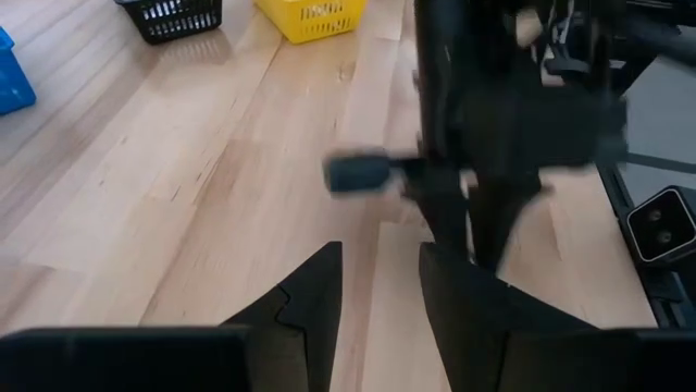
Please estimate how far the black bin located at [168, 20] lies ahead of the gripper tips along its pointing axis. No need to be exact.
319 millimetres

from the fingertips, is the yellow bin located at [310, 20] under 200 millimetres away
no

In gripper-forward terms, how far away is the blue bin located at [17, 97] from the tips? No need to be exact.
219 millimetres

Does the blue bin located at [17, 97] lie left or right of the jaws?
left

